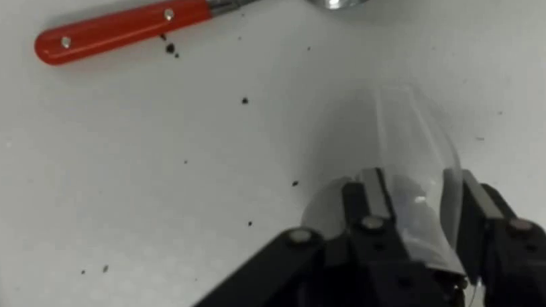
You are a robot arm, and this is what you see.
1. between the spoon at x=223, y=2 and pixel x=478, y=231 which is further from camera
the spoon at x=223, y=2
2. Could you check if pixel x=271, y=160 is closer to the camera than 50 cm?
yes
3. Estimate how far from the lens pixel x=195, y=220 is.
27.7 cm
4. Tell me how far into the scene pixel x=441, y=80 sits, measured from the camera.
27.1 cm
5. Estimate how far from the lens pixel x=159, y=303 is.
28.5 cm
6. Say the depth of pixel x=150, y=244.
27.9 cm
